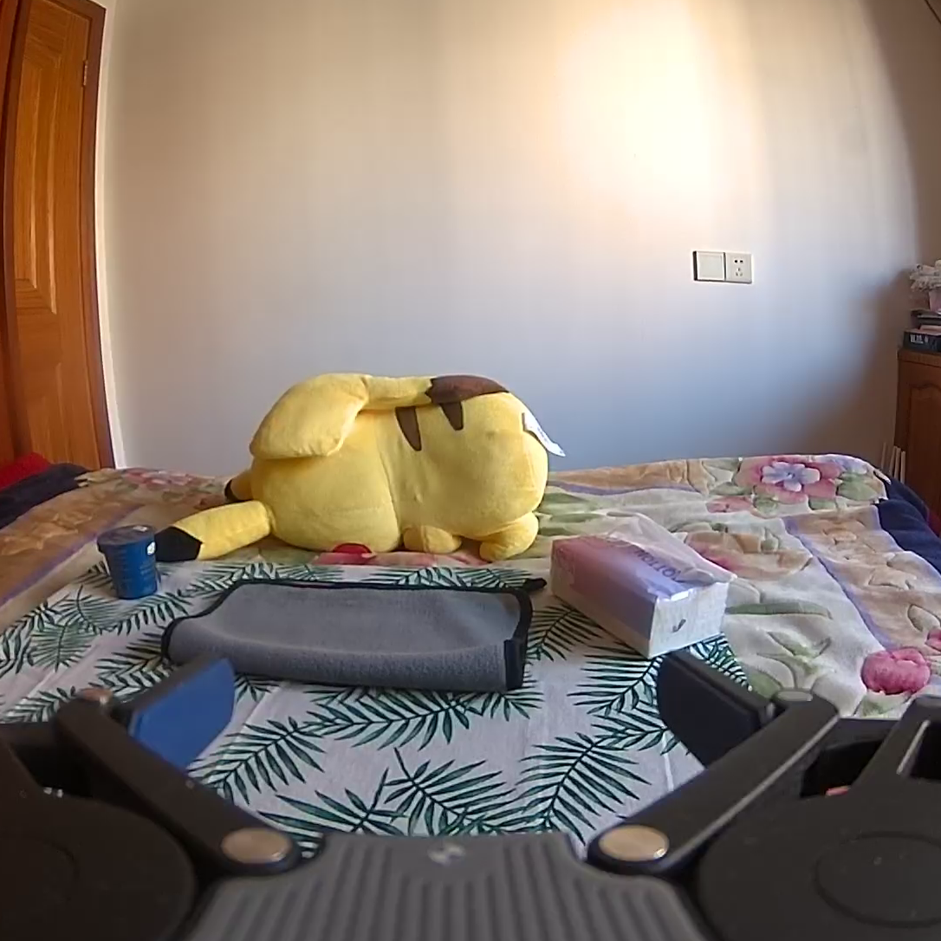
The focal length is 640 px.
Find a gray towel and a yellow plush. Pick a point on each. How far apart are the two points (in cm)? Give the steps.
Gray towel: at (380, 636), depth ≈ 52.7 cm
Yellow plush: at (424, 464), depth ≈ 77.9 cm
Gap across the image ≈ 16.2 cm
Depth gap = 77.9 - 52.7 = 25.2 cm
Total distance = √(gap across the image² + depth gap²) = √(16.2² + 25.2²) = 30.0 cm
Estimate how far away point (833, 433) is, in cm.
163.6
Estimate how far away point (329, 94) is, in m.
1.583
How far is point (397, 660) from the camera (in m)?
0.469
